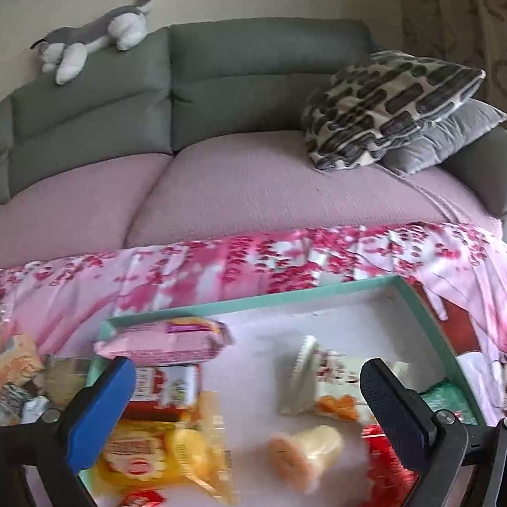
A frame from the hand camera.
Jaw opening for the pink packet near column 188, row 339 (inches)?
It's about 1.3 inches across.

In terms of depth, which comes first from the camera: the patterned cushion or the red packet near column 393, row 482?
The red packet, it seems.

